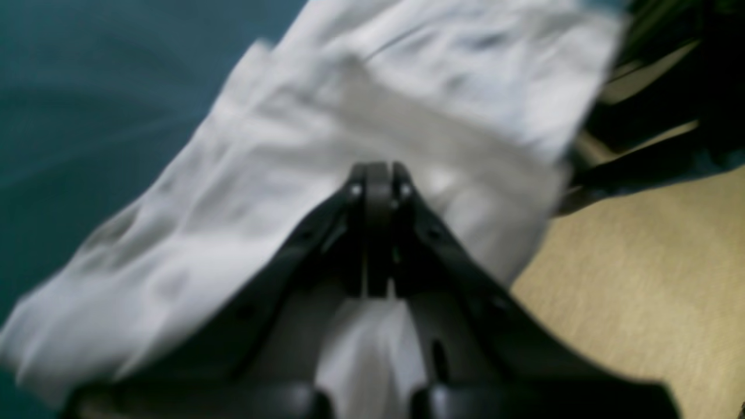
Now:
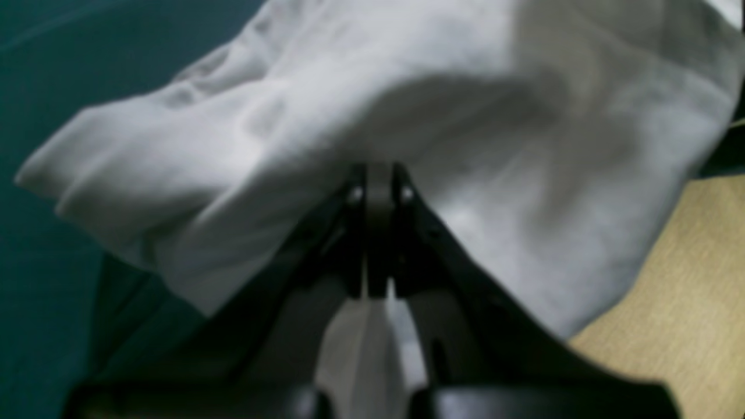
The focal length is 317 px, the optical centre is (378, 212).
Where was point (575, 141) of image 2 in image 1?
hidden
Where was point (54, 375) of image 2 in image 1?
out of view
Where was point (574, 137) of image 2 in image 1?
hidden
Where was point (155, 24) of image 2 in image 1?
[78, 185]
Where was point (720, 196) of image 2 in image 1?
[658, 204]
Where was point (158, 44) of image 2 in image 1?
[81, 202]
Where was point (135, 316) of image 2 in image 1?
out of view
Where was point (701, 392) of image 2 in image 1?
[690, 396]
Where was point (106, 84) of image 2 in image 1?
[35, 243]
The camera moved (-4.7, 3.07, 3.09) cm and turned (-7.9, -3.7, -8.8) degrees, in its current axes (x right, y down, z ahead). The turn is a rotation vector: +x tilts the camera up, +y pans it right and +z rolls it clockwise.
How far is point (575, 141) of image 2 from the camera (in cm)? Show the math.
Same point in image 1: hidden, so can't triangulate
Estimated depth ≈ 15.4 cm
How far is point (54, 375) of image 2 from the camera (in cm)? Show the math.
Same point in image 1: out of view, so can't triangulate
Estimated depth ≈ 15.9 cm
